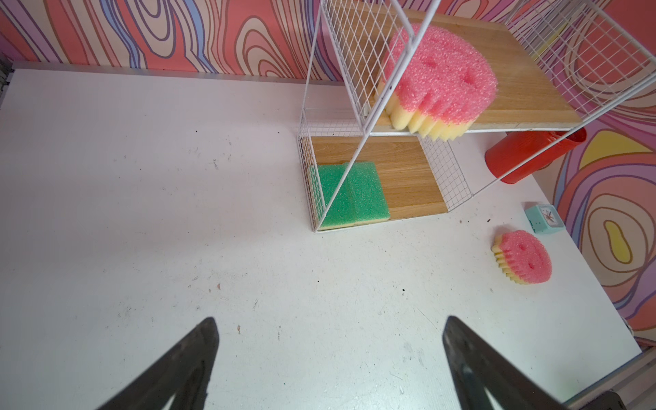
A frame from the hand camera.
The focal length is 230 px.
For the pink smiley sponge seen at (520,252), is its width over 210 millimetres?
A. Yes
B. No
B. No
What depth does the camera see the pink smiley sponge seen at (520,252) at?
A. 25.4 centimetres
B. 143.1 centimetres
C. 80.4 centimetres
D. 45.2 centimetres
D. 45.2 centimetres
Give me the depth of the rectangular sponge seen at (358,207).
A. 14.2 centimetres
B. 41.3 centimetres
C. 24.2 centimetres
B. 41.3 centimetres
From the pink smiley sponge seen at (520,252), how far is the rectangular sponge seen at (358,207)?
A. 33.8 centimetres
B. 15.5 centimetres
A. 33.8 centimetres
